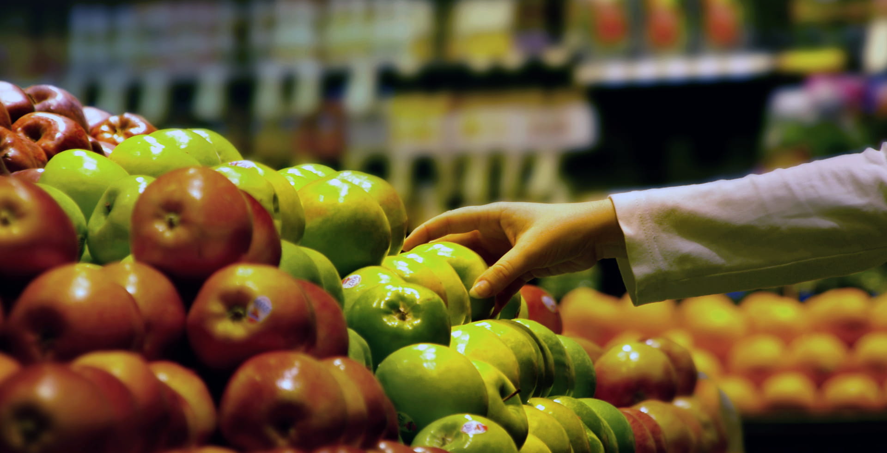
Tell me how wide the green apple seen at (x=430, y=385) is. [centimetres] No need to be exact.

7 centimetres.

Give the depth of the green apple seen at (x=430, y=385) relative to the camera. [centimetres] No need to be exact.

90 centimetres.

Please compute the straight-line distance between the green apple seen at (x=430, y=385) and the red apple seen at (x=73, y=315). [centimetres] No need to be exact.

25 centimetres.

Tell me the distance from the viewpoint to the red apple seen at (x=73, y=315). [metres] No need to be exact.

0.74 metres.

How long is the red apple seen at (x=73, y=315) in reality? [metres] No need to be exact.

0.07 metres.

